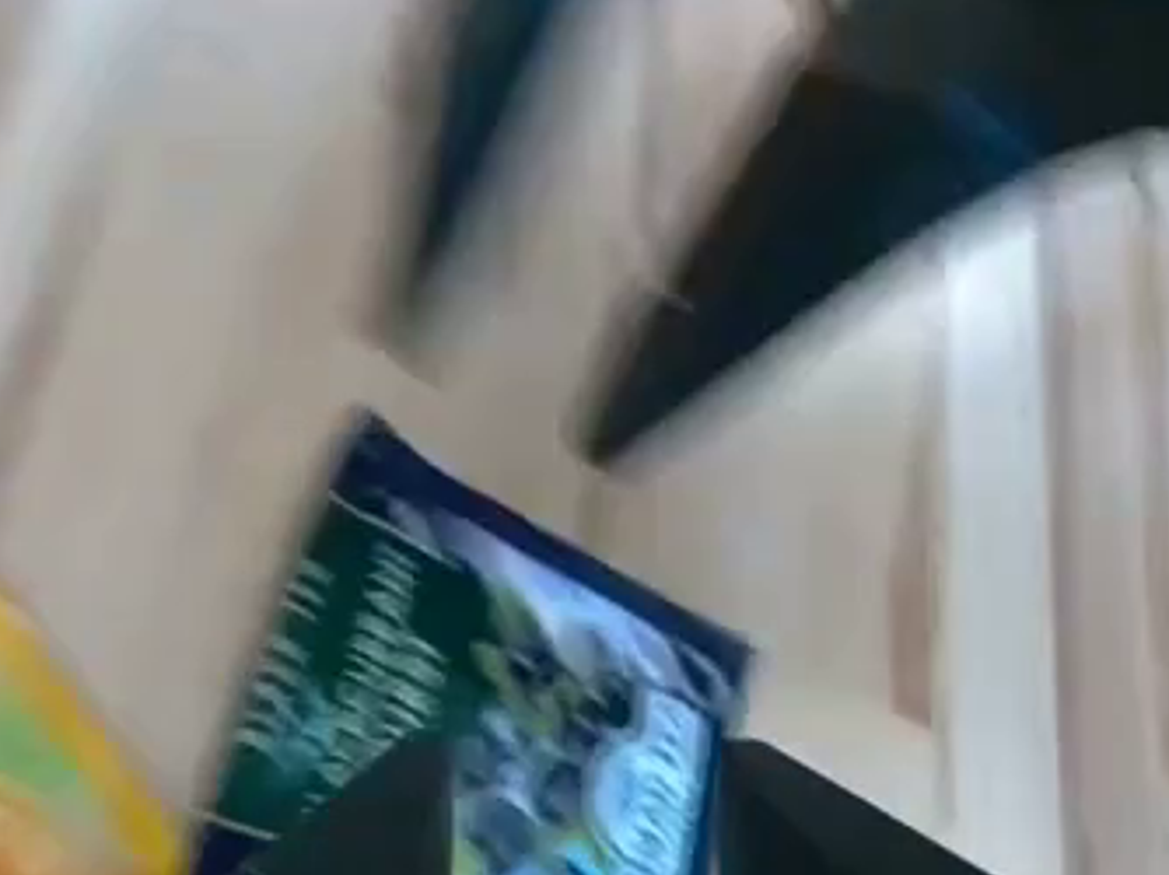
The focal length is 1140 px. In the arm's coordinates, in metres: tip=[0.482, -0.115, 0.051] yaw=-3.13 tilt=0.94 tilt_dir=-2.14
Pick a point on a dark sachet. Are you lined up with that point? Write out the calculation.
Dark sachet: pixel (463, 628)
Going straight down, the gripper lands at: (417, 847)
Error right in the image: about 0.004 m
Error up in the image: about 0.028 m
Image right, in the arm's axes = (cos(yaw), sin(yaw)) = (cos(-3.13), sin(-3.13)) = (-1.000, -0.012)
Image up, in the arm's axes = (-sin(yaw), cos(yaw)) = (0.012, -1.000)
Move = error right * image right + error up * image up = 0.004 * (-1.000, -0.012) + 0.028 * (0.012, -1.000) = (-0.004, -0.028) m
Goal = tip + move = (0.482, -0.115) + (-0.004, -0.028) = (0.478, -0.143) m
Distance to move = sqrt((-0.004)^2 + (-0.028)^2) = 0.028 m
Lined up (within 0.02 m)? 0.028 >= 0.02, so no
